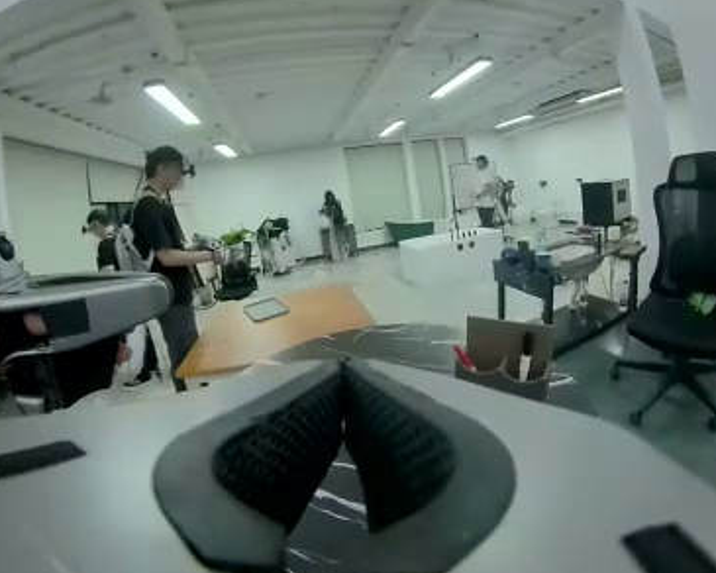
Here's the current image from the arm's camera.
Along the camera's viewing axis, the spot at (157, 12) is 3.6 feet out.
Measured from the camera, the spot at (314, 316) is 6.0 feet away.
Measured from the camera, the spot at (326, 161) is 16.6 feet away.
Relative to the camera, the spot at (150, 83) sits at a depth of 5.5 feet.
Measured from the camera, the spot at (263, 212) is 16.9 feet away.
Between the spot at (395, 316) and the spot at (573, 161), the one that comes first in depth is the spot at (395, 316).
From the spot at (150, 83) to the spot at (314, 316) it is 7.3 feet.
